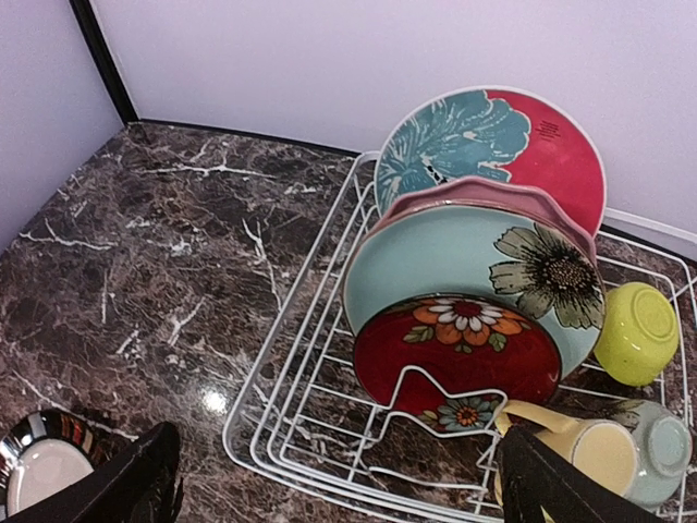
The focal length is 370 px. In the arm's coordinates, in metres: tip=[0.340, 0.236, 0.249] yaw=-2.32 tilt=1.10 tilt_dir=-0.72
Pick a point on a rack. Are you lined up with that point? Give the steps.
Rack: pixel (303, 425)
Spot straight below the gripper: (357, 490)
Gap right in the image ≈ -0.049 m
Gap up in the image ≈ 0.062 m
Image right, in the arm's axes = (cos(yaw), sin(yaw)) = (cos(-2.32), sin(-2.32)) = (-0.681, -0.732)
Image up, in the arm's axes = (-sin(yaw), cos(yaw)) = (0.732, -0.681)
Move = gap right * image right + gap up * image up = -0.049 * (-0.681, -0.732) + 0.062 * (0.732, -0.681) = (0.079, -0.006) m
New position = tip + move = (0.340, 0.236) + (0.079, -0.006) = (0.419, 0.230) m
Length of the move = sqrt(0.079^2 + (-0.006)^2) = 0.079 m
Lined up (within 0.02 m)? 0.079 >= 0.02, so no
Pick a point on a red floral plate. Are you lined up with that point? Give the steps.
Red floral plate: pixel (468, 340)
Spot straight below the gripper: (357, 490)
Gap right in the image ≈ 0.081 m
Gap up in the image ≈ 0.092 m
Image right, in the arm's axes = (cos(yaw), sin(yaw)) = (cos(-2.32), sin(-2.32)) = (-0.681, -0.732)
Image up, in the arm's axes = (-sin(yaw), cos(yaw)) = (0.732, -0.681)
Move = gap right * image right + gap up * image up = 0.081 * (-0.681, -0.732) + 0.092 * (0.732, -0.681) = (0.012, -0.122) m
New position = tip + move = (0.340, 0.236) + (0.012, -0.122) = (0.352, 0.114) m
Length of the move = sqrt(0.012^2 + (-0.122)^2) = 0.123 m
Lined up (within 0.02 m)? 0.123 >= 0.02, so no
